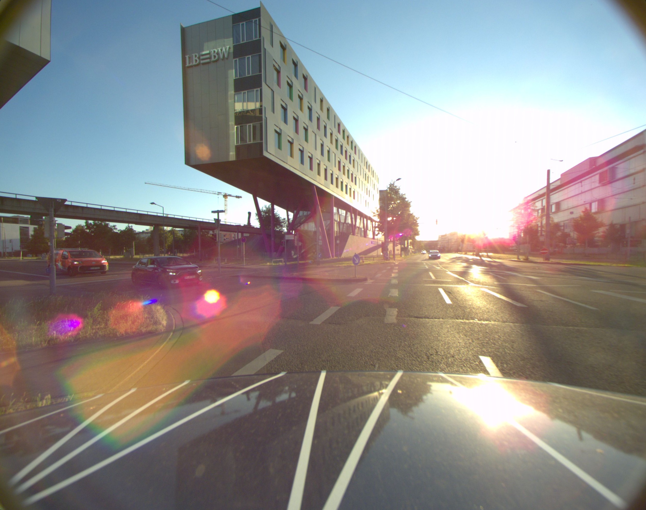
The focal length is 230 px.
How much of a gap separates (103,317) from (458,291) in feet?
36.6

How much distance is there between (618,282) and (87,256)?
31.2m

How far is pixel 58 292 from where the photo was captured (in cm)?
1039

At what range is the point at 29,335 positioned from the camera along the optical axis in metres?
4.76

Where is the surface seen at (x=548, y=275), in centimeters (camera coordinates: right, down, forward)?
(1178, 91, 1191)

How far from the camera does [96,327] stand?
202 inches

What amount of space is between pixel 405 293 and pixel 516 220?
2409 cm

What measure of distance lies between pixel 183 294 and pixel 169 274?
1281 mm

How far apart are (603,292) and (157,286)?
657 inches

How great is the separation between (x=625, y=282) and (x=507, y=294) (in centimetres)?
587

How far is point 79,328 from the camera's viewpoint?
5.10m

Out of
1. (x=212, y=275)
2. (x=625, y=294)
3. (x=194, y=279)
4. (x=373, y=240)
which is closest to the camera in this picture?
(x=625, y=294)

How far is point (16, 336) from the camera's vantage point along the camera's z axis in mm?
4536

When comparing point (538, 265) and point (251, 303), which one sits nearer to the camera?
point (251, 303)

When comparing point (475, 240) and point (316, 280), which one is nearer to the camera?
point (316, 280)

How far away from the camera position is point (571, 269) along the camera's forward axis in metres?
14.5

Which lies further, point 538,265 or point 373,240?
point 373,240

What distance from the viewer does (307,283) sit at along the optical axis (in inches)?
464

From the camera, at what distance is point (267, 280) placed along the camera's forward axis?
1309 centimetres

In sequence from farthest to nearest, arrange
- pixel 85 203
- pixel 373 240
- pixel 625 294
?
pixel 373 240 → pixel 85 203 → pixel 625 294

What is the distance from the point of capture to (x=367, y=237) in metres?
65.6

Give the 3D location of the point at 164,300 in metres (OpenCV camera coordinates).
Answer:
(-5.90, 1.59, 8.39)

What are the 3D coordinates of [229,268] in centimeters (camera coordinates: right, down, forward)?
(-1032, 117, 2461)
